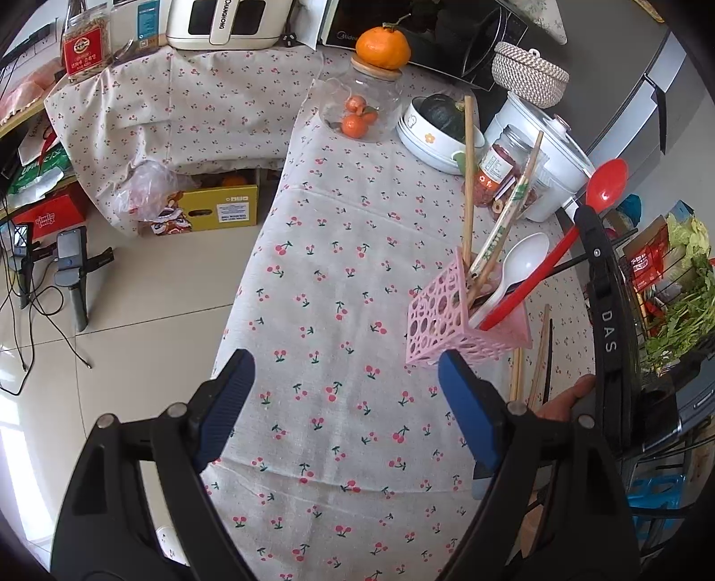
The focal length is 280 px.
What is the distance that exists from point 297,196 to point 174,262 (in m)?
0.41

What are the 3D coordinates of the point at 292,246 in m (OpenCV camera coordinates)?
(-0.055, -0.036, 0.280)

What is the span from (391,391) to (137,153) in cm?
59.0

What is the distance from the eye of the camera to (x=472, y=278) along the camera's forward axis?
0.686 ft

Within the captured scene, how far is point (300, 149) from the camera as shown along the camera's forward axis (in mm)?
386

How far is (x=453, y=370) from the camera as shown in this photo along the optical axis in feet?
0.33

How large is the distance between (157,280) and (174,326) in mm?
121

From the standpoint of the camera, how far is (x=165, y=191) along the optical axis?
40.6cm

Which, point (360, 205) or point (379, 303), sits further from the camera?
point (360, 205)

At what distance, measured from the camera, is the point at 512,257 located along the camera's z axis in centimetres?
20.1

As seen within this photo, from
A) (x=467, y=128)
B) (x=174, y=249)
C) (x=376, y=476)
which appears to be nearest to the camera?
(x=467, y=128)

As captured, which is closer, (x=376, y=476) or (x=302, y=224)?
(x=376, y=476)

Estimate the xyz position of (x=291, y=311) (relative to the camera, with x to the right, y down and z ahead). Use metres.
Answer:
(-0.050, 0.028, 0.248)

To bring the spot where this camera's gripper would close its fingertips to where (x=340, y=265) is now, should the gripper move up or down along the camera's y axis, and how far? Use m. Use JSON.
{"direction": "up", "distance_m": 0.051}

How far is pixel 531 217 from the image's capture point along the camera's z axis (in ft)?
1.42

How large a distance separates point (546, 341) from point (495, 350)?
216 millimetres

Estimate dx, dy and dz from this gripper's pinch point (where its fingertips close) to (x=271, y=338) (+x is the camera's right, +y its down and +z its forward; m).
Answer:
(-0.065, 0.015, 0.101)

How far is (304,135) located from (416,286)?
11.99 inches

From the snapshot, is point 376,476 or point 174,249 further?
point 174,249

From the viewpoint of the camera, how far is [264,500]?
15.8 cm

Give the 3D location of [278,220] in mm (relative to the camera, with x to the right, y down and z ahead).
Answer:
(-75, -68, 295)

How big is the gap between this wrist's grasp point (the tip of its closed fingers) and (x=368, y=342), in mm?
128

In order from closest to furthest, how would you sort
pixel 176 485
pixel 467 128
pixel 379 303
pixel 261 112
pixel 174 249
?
1. pixel 176 485
2. pixel 467 128
3. pixel 379 303
4. pixel 261 112
5. pixel 174 249

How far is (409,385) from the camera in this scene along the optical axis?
0.800 feet

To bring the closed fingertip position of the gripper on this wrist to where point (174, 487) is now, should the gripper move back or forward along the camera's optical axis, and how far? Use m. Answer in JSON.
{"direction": "back", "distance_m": 0.090}

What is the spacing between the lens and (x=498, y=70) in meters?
0.36

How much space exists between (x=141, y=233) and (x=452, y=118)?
0.72 m
